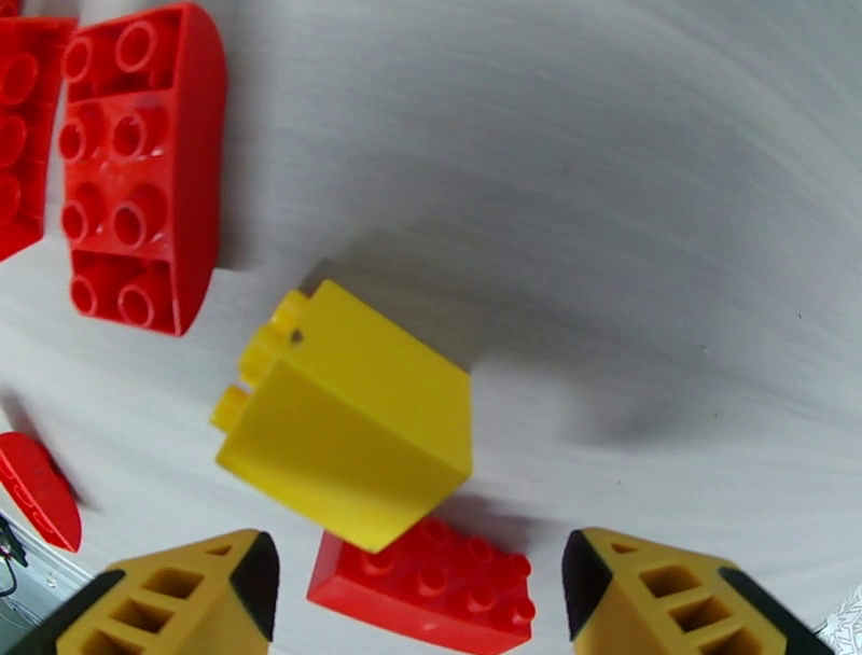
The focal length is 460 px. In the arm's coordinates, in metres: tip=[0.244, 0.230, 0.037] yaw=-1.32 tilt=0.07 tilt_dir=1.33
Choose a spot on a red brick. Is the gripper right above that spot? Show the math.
Red brick: pixel (427, 594)
Going straight down, the gripper lands at: (441, 473)
Offset right in the picture ≈ -0.002 m
Offset up in the picture ≈ -0.019 m
Picture right, in the arm's axes = (cos(yaw), sin(yaw)) = (cos(-1.32), sin(-1.32)) = (0.248, -0.969)
Picture up, in the arm's axes = (-sin(yaw), cos(yaw)) = (0.969, 0.248)
Move = offset right * picture right + offset up * picture up = -0.002 * (0.248, -0.969) + (-0.019) * (0.969, 0.248) = (-0.019, -0.003) m
Target = tip + move = (0.244, 0.230) + (-0.019, -0.003) = (0.225, 0.227) m
Length of the move = sqrt((-0.019)^2 + (-0.003)^2) = 0.019 m
Lined up (within 0.02 m)? 0.019 < 0.02, so yes
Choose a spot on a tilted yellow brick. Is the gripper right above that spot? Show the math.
Tilted yellow brick: pixel (350, 432)
Going straight down, the gripper lands at: (441, 473)
Offset right in the picture ≈ -0.012 m
Offset up in the picture ≈ 0.040 m
Picture right, in the arm's axes = (cos(yaw), sin(yaw)) = (cos(-1.32), sin(-1.32)) = (0.248, -0.969)
Picture up, in the arm's axes = (-sin(yaw), cos(yaw)) = (0.969, 0.248)
Move = offset right * picture right + offset up * picture up = -0.012 * (0.248, -0.969) + 0.040 * (0.969, 0.248) = (0.036, 0.022) m
Target = tip + move = (0.244, 0.230) + (0.036, 0.022) = (0.280, 0.252) m
Length of the move = sqrt(0.036^2 + 0.022^2) = 0.042 m
Lined up (within 0.02 m)? 0.042 >= 0.02, so no
